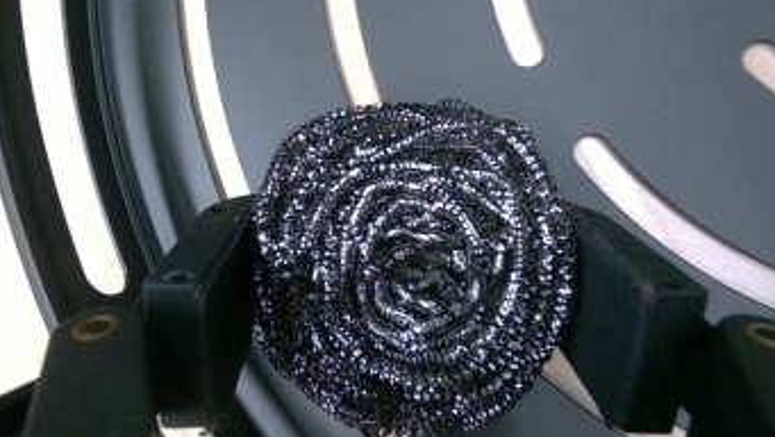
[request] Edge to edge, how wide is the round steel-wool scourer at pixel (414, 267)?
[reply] Around 5cm.
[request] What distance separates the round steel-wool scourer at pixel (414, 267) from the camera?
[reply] Around 7cm.
